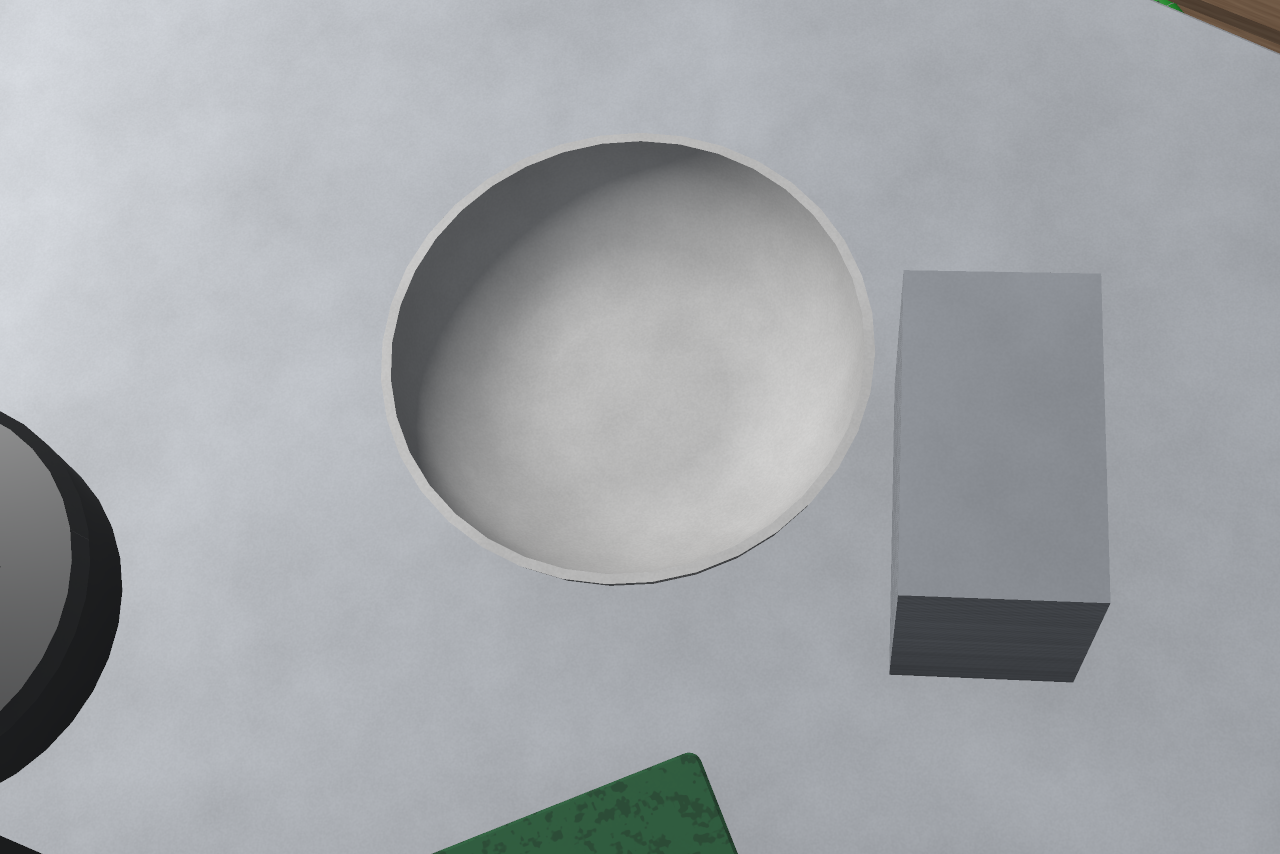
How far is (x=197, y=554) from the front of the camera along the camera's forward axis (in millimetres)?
576

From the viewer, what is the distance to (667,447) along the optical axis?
1.870ft

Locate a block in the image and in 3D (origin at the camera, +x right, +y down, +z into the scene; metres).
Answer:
[998, 476], at (0.093, 0.013, 0.478)

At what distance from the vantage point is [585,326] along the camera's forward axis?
0.589 meters

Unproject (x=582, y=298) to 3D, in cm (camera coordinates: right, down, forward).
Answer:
(-1.9, -4.1, 59.3)

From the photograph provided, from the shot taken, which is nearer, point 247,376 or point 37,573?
point 37,573

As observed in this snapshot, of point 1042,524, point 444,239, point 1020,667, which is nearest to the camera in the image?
point 1042,524

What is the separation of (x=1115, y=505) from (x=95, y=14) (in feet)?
1.293

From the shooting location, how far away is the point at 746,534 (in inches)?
21.10

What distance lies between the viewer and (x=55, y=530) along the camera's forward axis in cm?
54.5

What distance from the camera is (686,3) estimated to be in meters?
0.638

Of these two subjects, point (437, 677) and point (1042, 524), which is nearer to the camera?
point (1042, 524)

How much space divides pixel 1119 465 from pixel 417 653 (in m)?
0.220

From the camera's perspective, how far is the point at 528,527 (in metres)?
0.553

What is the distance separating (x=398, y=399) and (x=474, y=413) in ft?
0.104

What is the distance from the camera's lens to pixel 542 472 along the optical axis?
1.872ft

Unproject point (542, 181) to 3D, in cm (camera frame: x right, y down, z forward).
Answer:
(-3.1, -7.7, 58.0)

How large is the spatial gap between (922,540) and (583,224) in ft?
0.576
